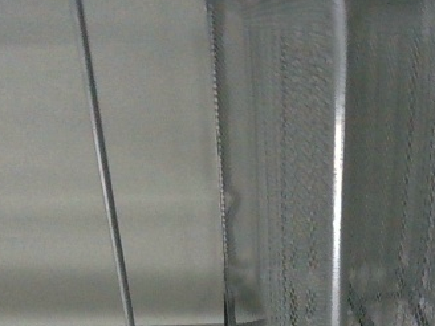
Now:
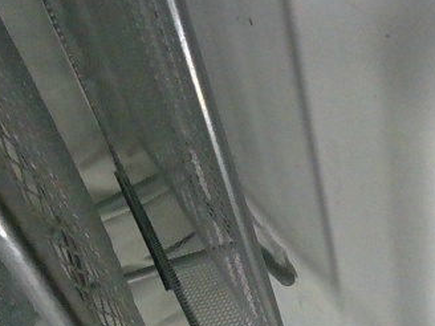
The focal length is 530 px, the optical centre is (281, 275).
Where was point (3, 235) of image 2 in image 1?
moved
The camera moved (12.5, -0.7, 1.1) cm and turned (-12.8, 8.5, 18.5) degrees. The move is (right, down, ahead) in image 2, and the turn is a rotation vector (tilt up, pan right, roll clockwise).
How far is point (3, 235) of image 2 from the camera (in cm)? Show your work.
In image 1: it moved, so can't triangulate
Estimated depth ≈ 7.0 cm
